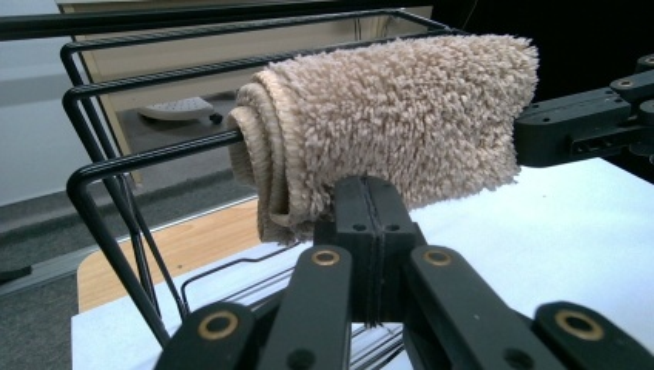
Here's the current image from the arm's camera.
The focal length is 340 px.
Depth of point (x=457, y=102) from the viewer? Answer in mm. Leave out the unit. -> 134
I'm trying to figure out if point (x=111, y=326) or point (x=457, y=261) is closer to the camera. Which? -> point (x=457, y=261)
Estimate how far point (x=591, y=142) lies from point (x=449, y=79) in the physical scene. Answer in mm. Leave out the unit. -> 68
How much greater is the camera distance to point (x=591, y=142) than to point (x=391, y=241)? Answer in mm. Leave out the unit. -> 61
Which lies at the greater depth: point (x=153, y=91) or point (x=449, y=79)? -> point (x=153, y=91)
